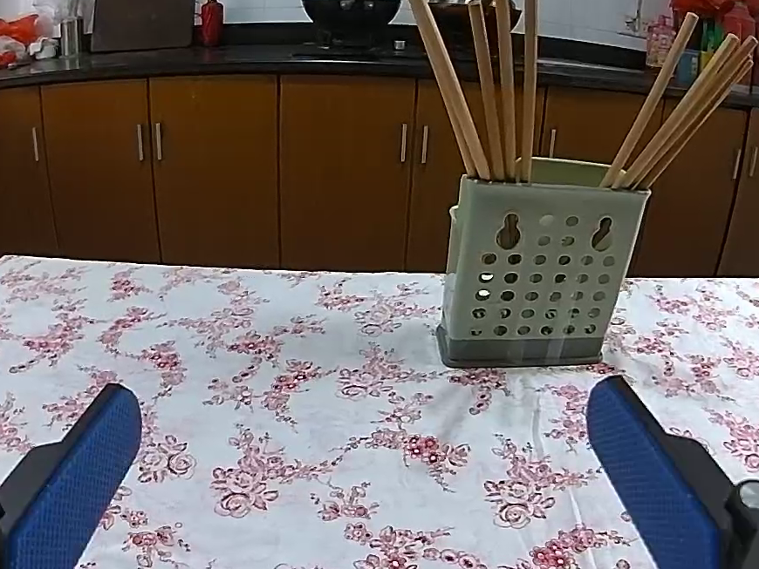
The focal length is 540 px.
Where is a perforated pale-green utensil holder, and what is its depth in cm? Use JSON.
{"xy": [543, 252], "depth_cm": 34.1}
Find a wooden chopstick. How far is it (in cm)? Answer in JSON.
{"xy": [475, 162], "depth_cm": 31.3}
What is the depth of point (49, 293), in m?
0.430
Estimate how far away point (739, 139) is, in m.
1.483
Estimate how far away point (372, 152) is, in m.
1.482
